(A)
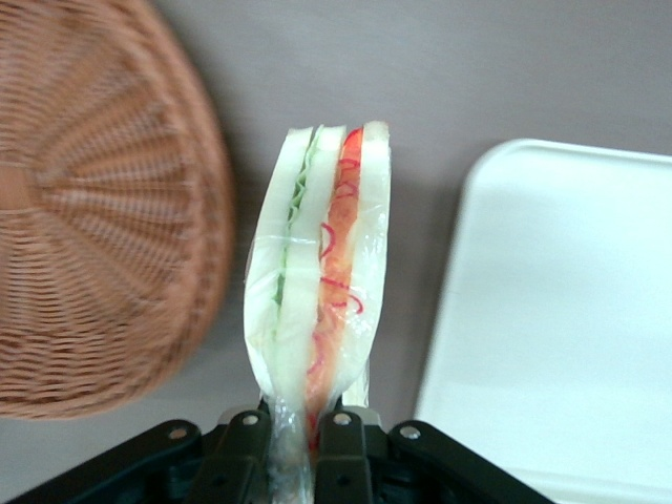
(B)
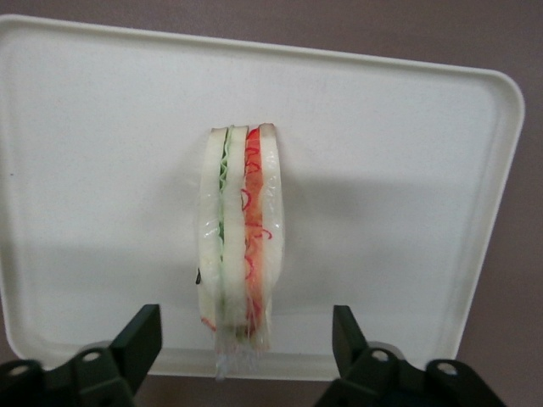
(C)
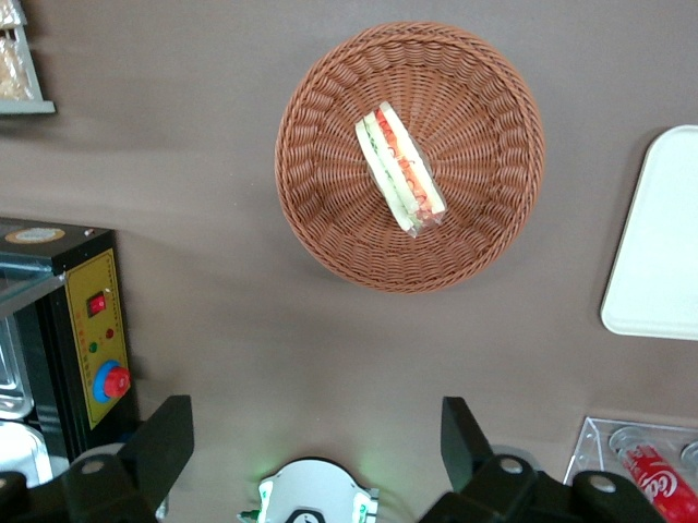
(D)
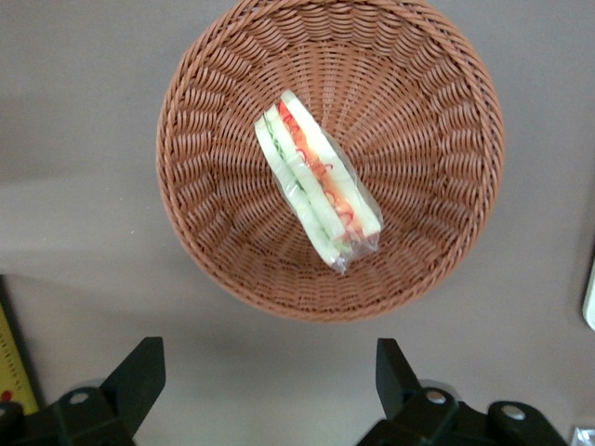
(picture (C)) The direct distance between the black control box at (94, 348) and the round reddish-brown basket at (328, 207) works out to 36 centimeters.
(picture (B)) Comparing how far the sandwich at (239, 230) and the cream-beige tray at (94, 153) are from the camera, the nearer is the sandwich.
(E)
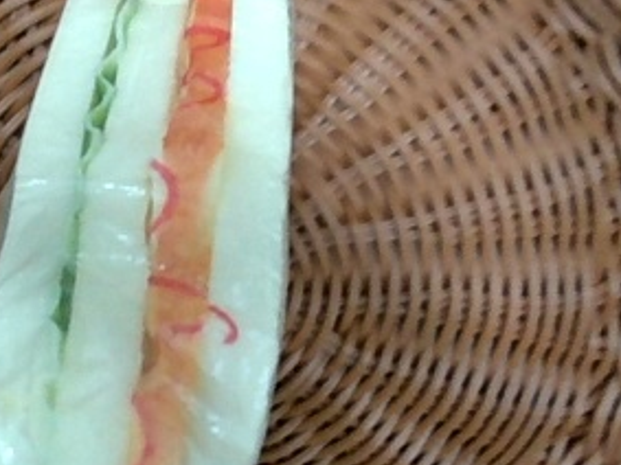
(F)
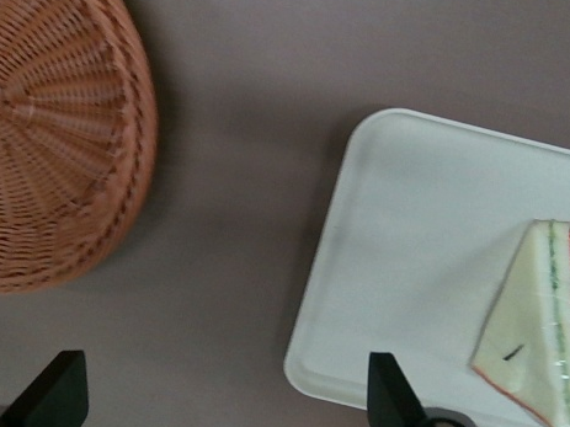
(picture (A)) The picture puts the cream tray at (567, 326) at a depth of 28 centimeters.
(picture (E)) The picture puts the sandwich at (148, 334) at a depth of 14 centimeters.
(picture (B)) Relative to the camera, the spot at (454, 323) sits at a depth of 29 centimeters.
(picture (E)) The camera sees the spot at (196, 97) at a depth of 16 centimeters.
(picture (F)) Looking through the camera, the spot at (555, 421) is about 32 centimeters away.
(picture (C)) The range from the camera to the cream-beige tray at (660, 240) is 52 centimeters.
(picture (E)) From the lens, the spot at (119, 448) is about 13 centimeters away.
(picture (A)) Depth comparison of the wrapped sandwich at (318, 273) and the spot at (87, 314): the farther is the spot at (87, 314).
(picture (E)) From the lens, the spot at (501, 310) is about 22 centimeters away.
